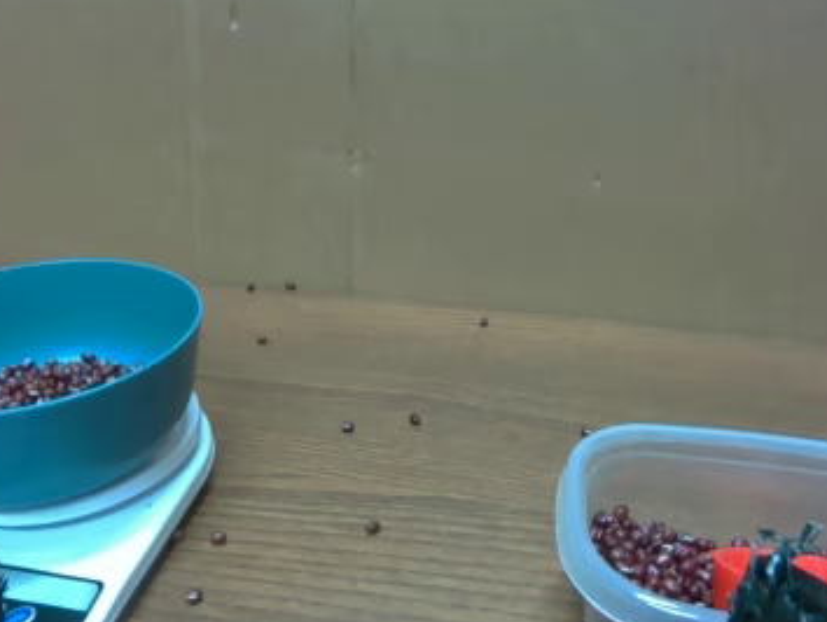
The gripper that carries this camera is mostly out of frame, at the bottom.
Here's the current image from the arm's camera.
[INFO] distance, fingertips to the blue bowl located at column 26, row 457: 25.7 centimetres
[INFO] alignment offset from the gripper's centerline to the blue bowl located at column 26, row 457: 14.2 centimetres to the left and 11.0 centimetres down
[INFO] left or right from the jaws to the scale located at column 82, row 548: Left
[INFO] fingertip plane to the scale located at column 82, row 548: 19.2 centimetres
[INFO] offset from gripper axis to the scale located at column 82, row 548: 13.0 centimetres to the left and 16.5 centimetres down
